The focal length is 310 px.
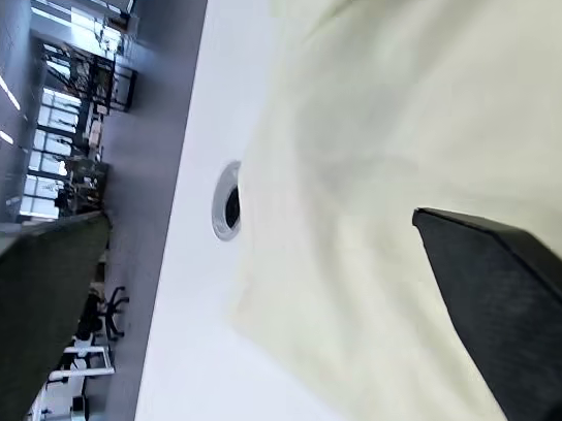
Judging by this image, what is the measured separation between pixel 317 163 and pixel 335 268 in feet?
0.201

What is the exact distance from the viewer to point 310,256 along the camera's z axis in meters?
0.171

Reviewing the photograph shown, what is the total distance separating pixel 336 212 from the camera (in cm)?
15.9

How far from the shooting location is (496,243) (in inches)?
2.38

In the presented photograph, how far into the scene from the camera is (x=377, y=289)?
13.0 centimetres

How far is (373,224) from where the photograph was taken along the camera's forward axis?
0.138 metres

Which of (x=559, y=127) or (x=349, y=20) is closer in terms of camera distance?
(x=559, y=127)

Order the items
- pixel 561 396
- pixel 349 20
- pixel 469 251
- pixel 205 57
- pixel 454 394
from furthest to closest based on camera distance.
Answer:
1. pixel 205 57
2. pixel 349 20
3. pixel 454 394
4. pixel 469 251
5. pixel 561 396

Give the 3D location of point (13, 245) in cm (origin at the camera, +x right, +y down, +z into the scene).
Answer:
(-5.2, 0.7, 6.1)

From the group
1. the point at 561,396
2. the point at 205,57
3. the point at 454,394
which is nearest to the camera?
the point at 561,396

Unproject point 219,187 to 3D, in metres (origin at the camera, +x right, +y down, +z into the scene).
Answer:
(-0.063, -0.024, 0.318)

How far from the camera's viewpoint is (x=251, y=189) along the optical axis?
0.252 meters

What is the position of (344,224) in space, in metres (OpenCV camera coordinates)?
(0.031, 0.007, 0.153)

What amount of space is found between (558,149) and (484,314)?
0.053 meters

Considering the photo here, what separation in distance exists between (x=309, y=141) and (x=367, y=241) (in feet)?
0.257

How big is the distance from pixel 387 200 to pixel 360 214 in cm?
1.6

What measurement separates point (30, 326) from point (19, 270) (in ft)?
0.039

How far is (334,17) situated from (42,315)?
8.05 inches

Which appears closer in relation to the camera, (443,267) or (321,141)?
(443,267)

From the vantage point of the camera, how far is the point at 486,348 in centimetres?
6.5

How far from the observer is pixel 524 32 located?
9.6 centimetres

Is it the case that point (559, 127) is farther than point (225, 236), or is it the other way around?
point (225, 236)

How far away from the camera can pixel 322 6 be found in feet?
0.669
